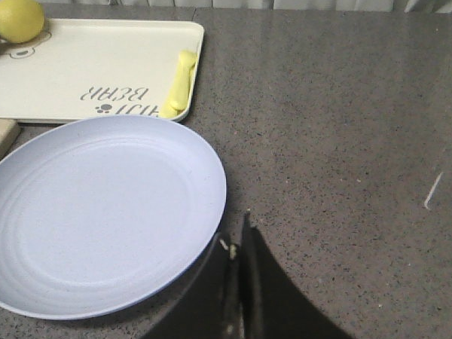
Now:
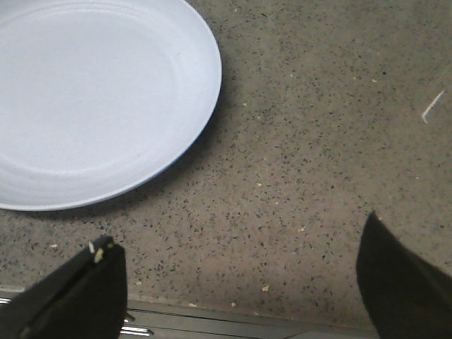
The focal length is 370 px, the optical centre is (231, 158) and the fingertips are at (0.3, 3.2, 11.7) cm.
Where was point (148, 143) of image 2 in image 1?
[167, 251]
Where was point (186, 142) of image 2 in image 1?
[199, 247]
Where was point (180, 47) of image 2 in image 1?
[191, 167]
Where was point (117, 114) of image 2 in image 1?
[141, 228]
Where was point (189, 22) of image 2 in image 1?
[197, 146]
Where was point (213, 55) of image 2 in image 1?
[219, 170]
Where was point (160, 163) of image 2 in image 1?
[177, 268]
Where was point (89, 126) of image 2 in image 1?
[117, 241]
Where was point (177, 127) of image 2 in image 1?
[191, 235]
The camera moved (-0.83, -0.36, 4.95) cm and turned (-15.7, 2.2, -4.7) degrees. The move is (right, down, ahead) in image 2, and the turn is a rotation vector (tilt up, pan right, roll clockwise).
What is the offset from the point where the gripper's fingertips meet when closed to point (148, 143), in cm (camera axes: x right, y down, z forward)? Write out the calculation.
In image 1: (167, 251)
Lens distortion: small
With the camera's turn undone = (167, 251) rotated by (15.7, -2.2, 4.7) degrees = (151, 142)
Disparity in x = 151 − 148 = 3 px, too small to triangulate
Depth by eye ≈ 27.8 cm
Right of the camera = (x − centre x) × depth ÷ focal length = (148 − 231) × 27.8 ÷ 370 = -6.2 cm
Down from the camera = (y − centre y) × depth ÷ focal length = (143 − 158) × 27.8 ÷ 370 = -1.1 cm
Offset = (right, down, depth) − fingertips = (-6.2, -1.1, 27.8) − (0.3, 3.2, 11.7) = (-6.5, -4.3, 16.1) cm
Between the fingers? no
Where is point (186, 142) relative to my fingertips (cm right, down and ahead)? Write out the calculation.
In image 1: (199, 247)
Lens distortion: small
With the camera's turn undone = (199, 247) rotated by (15.7, -2.2, 4.7) degrees = (183, 141)
Disparity in x = 183 − 186 = -3 px, too small to triangulate
Depth by eye ≈ 25.7 cm
Right of the camera = (x − centre x) × depth ÷ focal length = (186 − 231) × 25.7 ÷ 370 = -3.1 cm
Down from the camera = (y − centre y) × depth ÷ focal length = (142 − 158) × 25.7 ÷ 370 = -1.1 cm
Offset = (right, down, depth) − fingertips = (-3.1, -1.1, 25.7) − (0.3, 3.2, 11.7) = (-3.4, -4.3, 14.0) cm
Between the fingers? no
